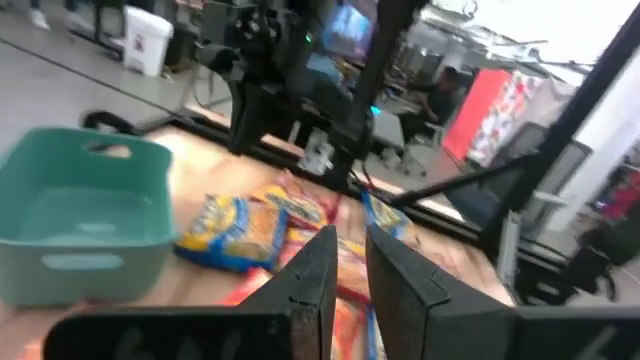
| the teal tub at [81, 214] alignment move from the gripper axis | left: 28.5 cm, then down: 10.2 cm |
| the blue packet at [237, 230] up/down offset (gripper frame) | down: 13.6 cm |
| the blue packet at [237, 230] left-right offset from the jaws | left: 11.7 cm |
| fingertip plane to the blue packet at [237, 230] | 25.9 cm |
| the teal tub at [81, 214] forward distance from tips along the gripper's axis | 23.2 cm |
